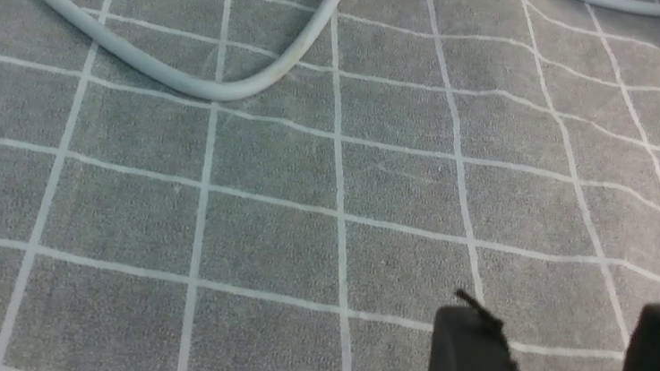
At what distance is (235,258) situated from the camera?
25.5 centimetres

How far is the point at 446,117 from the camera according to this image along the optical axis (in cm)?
34.1

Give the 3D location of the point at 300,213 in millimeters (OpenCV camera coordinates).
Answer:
(-10, 10, 281)

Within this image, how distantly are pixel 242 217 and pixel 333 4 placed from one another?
0.427 ft

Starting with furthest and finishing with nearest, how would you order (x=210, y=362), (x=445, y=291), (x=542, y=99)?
(x=542, y=99)
(x=445, y=291)
(x=210, y=362)

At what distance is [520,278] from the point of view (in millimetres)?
293

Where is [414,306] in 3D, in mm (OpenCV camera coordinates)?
(28, 40, 274)

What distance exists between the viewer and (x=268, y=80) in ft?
1.032

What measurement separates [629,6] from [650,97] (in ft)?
0.236

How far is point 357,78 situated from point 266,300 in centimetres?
12.8

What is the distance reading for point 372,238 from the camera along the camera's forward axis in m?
0.287

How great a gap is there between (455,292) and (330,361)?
55mm

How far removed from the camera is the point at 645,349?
0.118m

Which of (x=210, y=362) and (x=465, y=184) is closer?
(x=210, y=362)

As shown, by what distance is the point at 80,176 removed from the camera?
0.822 feet

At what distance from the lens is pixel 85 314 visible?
22.0cm

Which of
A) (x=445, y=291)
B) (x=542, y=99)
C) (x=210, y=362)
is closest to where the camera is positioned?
(x=210, y=362)

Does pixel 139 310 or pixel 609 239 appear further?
pixel 609 239

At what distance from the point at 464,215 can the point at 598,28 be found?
6.80 inches

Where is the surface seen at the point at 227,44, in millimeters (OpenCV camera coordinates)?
(-42, -57, 324)

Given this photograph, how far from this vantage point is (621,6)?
444mm

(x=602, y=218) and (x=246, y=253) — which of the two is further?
(x=602, y=218)

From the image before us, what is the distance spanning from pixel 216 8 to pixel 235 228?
4.59 inches
